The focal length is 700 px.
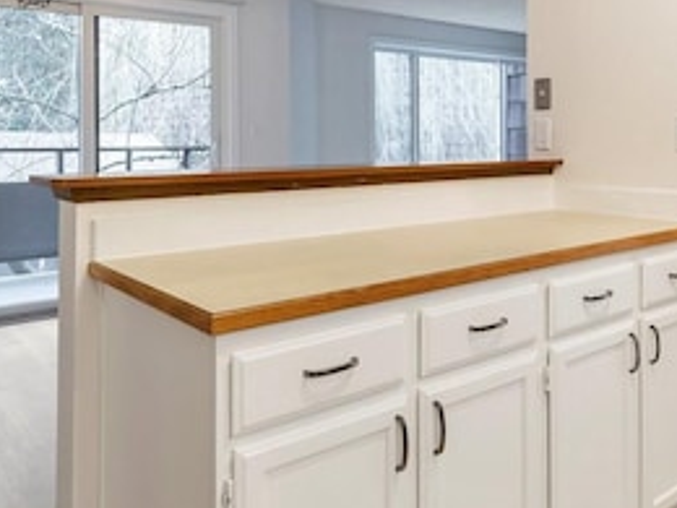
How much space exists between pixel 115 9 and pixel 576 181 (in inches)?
150

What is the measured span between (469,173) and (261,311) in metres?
1.20

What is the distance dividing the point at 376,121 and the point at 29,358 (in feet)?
12.8

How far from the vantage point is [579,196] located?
236 centimetres

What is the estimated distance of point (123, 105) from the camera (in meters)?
5.21

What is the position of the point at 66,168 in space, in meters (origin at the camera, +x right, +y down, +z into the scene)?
(-1.74, -0.62, 5.11)

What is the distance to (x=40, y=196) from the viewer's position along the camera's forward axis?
498 centimetres

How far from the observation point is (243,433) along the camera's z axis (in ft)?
4.15

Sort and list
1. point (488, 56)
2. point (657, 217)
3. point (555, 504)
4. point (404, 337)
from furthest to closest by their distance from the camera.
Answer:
1. point (488, 56)
2. point (657, 217)
3. point (555, 504)
4. point (404, 337)

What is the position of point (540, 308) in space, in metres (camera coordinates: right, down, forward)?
(0.48, 0.13, 1.61)

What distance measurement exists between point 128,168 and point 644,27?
4080 millimetres

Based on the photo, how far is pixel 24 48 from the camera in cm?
486

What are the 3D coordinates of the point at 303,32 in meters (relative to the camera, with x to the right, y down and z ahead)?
(-0.29, -1.97, 6.16)

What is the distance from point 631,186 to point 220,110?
391cm

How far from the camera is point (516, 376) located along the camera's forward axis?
158 centimetres

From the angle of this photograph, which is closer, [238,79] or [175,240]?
[175,240]

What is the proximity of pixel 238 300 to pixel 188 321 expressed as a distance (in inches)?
3.2

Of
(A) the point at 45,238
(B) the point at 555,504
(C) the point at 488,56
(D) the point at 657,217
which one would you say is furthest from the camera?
(C) the point at 488,56

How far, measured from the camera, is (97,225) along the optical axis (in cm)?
166

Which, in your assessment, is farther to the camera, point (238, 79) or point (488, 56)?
point (488, 56)

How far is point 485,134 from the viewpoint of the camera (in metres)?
8.11

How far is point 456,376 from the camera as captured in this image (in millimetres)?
1495

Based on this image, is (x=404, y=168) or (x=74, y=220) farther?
(x=404, y=168)
